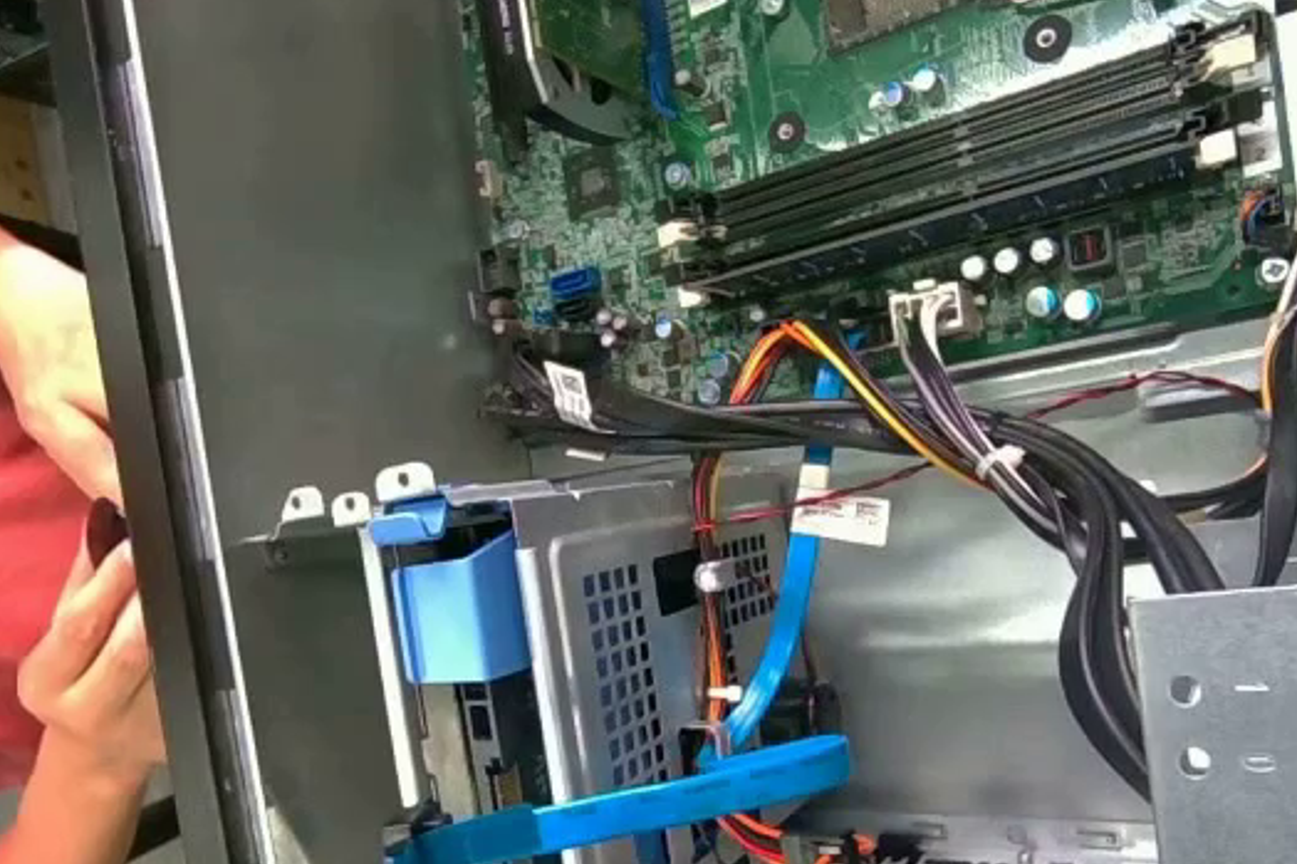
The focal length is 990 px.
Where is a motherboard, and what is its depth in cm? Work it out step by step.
Pixel: (736, 134)
Endpoints: (478, 173), (1290, 173)
Apparent size = 1290 - 478 = 812 px
True size ≈ 25.2 cm
Distance from the camera = focal length * true size / apparent size = 990 * 25.2 / 812 = 30.7 cm
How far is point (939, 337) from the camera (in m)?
0.285
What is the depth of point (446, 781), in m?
0.225
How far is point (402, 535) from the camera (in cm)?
21.0
